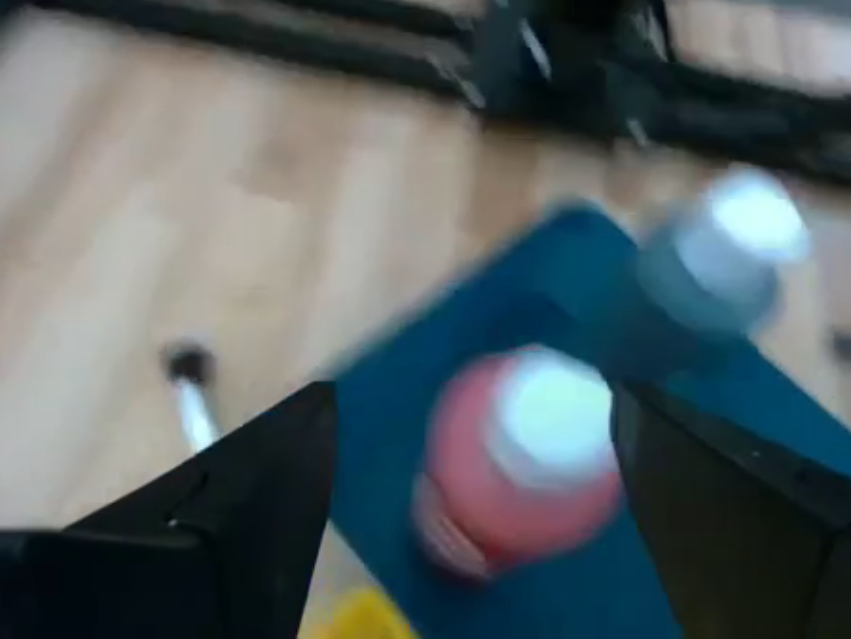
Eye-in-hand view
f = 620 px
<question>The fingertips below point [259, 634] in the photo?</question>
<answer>No.</answer>
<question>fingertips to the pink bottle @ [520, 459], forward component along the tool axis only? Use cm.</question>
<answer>Around 2.6 cm forward.</answer>
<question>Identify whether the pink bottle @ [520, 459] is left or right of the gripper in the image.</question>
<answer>Easy: right.</answer>
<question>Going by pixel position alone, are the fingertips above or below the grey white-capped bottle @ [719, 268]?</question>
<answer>In the image, the fingertips are below the grey white-capped bottle @ [719, 268].</answer>
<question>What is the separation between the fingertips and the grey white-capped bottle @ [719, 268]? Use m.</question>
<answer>Around 0.106 m, I'd say.</answer>
